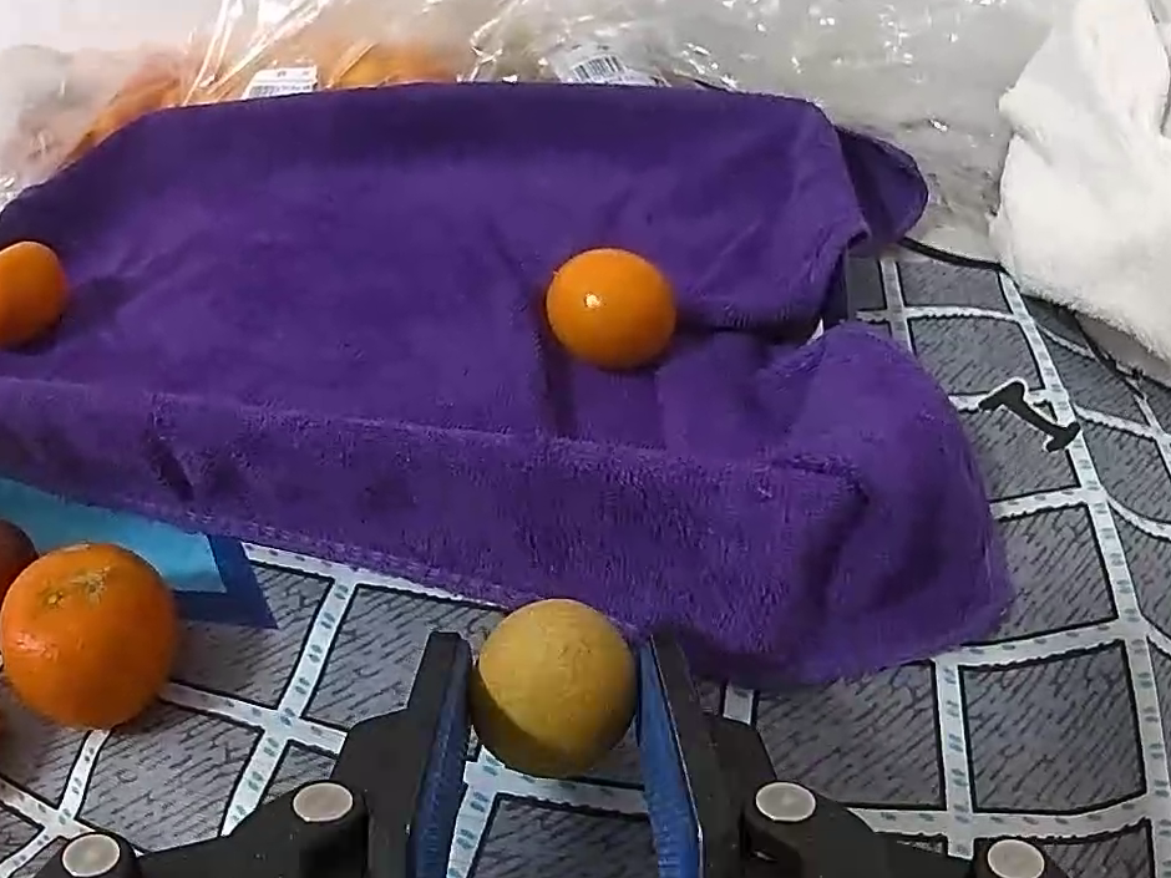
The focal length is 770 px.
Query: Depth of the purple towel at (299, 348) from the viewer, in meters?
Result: 0.221 meters
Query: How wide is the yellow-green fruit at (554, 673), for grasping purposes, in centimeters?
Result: 2.6 centimeters
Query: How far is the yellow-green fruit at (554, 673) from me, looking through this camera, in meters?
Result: 0.112 meters
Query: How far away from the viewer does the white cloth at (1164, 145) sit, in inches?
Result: 6.4 inches
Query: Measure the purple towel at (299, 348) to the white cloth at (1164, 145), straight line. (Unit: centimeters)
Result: 27.4 centimeters
